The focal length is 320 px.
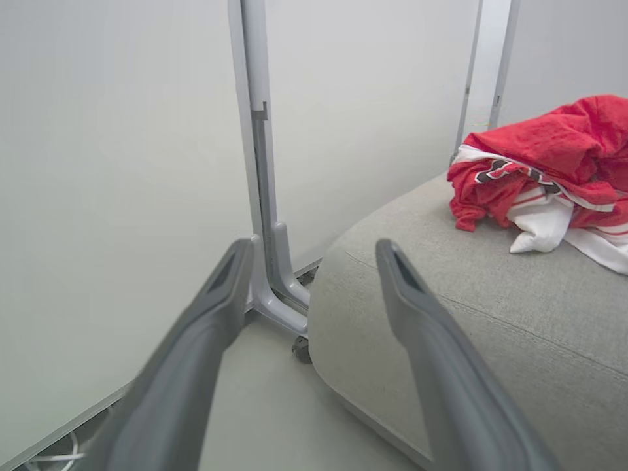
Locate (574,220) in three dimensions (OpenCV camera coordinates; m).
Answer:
(0.309, -0.017, 0.363)

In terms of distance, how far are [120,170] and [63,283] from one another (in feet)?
0.579

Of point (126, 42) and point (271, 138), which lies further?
point (271, 138)

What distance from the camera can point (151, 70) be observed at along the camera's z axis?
44.7cm

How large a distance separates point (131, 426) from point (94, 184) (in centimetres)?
48.1

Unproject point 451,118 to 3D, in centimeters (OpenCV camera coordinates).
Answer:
(59.5, -50.5, 134.1)

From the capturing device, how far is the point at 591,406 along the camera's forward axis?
0.845ft

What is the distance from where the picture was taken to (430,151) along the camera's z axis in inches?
50.57

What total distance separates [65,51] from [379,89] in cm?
72.7

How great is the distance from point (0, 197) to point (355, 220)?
0.817 metres

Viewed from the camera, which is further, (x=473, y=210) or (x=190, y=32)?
(x=190, y=32)

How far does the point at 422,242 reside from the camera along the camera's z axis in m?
0.419

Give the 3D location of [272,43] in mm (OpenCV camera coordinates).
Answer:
(-77, -359, 584)

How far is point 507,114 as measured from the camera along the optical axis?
3.753 feet

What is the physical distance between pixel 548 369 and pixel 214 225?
540 mm

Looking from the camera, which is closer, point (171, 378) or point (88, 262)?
point (171, 378)

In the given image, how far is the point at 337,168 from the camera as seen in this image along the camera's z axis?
854mm

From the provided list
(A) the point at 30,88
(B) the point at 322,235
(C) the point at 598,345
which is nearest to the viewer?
(C) the point at 598,345

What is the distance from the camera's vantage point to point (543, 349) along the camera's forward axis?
28.6 cm

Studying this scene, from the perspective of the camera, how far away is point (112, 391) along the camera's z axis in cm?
55.5

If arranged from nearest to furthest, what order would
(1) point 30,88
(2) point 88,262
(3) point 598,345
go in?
(3) point 598,345
(1) point 30,88
(2) point 88,262

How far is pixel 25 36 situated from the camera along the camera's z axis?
33.8 centimetres

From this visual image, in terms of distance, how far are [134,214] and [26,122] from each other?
6.89 inches
